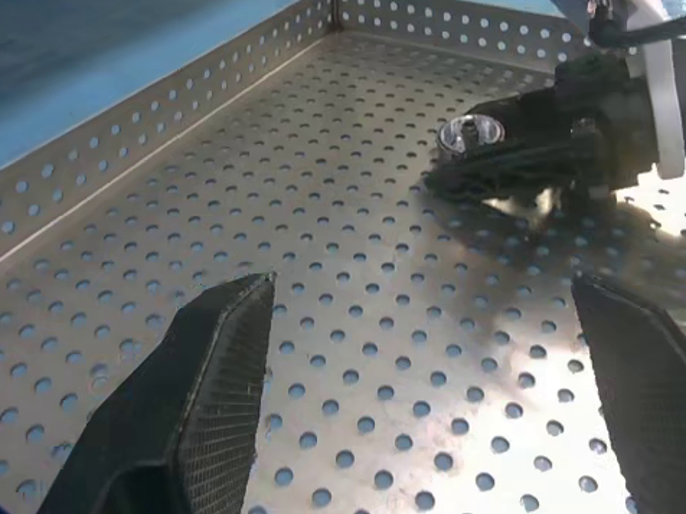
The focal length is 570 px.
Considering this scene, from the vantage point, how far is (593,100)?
0.241 metres

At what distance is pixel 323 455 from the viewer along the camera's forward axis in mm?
190

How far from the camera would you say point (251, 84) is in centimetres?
38.8

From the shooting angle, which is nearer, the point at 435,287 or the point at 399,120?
the point at 435,287

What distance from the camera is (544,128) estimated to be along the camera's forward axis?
0.266 meters

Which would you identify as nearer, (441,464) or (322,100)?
(441,464)

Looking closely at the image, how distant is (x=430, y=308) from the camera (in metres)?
0.235

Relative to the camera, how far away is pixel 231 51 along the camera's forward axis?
36.6 centimetres

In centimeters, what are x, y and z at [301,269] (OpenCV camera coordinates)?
(-1.8, 0.6, 25.6)

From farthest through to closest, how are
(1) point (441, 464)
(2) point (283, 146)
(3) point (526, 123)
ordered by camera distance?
(2) point (283, 146), (3) point (526, 123), (1) point (441, 464)

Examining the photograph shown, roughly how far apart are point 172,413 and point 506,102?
26.5 centimetres

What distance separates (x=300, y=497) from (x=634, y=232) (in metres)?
0.193

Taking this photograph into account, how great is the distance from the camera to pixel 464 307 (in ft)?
0.766

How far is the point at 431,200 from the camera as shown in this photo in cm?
28.7

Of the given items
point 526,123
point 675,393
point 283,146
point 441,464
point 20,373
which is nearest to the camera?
point 675,393

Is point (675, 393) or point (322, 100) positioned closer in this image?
point (675, 393)

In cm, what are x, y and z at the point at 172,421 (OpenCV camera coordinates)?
(-1.9, 1.9, 6.4)

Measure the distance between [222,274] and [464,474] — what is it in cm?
13.5

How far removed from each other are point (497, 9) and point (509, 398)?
0.296m

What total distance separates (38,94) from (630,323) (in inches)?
16.55

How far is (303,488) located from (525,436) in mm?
76

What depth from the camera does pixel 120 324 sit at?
23.8 centimetres

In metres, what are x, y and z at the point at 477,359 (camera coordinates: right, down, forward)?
(0.052, 0.039, 0.214)
